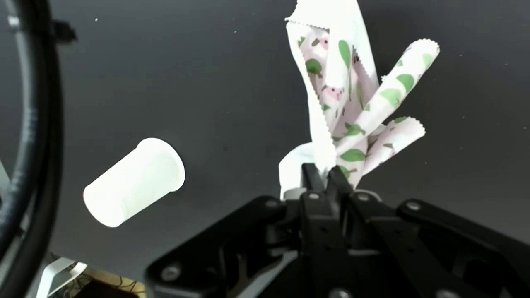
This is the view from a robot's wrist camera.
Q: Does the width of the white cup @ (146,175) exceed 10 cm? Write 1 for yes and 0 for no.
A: 0
